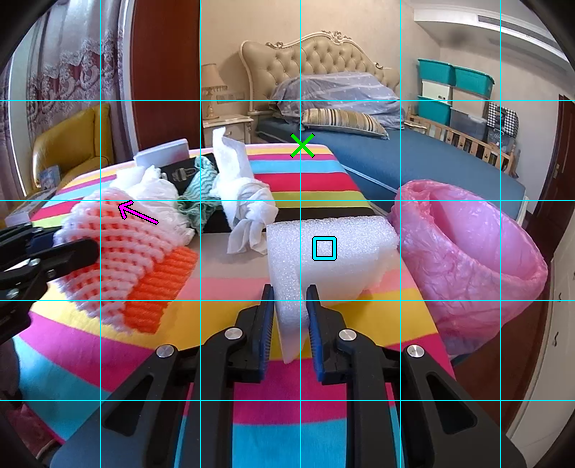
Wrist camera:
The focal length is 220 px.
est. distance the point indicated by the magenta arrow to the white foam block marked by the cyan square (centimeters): 13
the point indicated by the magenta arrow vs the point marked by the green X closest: point indicated by the magenta arrow
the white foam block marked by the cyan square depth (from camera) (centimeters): 12
